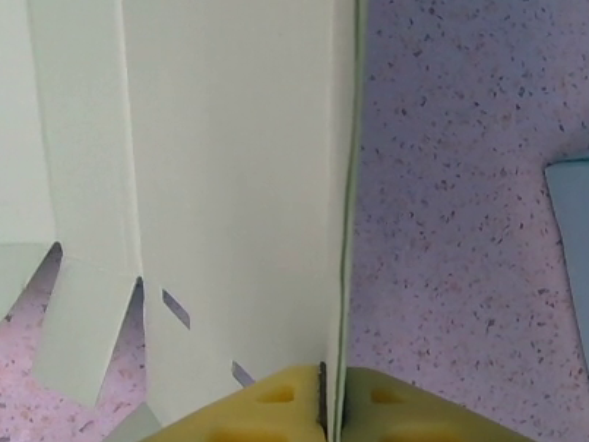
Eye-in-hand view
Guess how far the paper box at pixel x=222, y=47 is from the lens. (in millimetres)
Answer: Around 115 millimetres.
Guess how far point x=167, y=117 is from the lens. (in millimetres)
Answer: Around 151 millimetres.
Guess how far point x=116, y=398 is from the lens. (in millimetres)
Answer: Around 239 millimetres.
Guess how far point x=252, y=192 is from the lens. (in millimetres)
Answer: Around 115 millimetres.
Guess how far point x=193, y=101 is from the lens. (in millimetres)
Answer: Around 134 millimetres.
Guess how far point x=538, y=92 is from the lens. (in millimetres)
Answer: Around 268 millimetres.
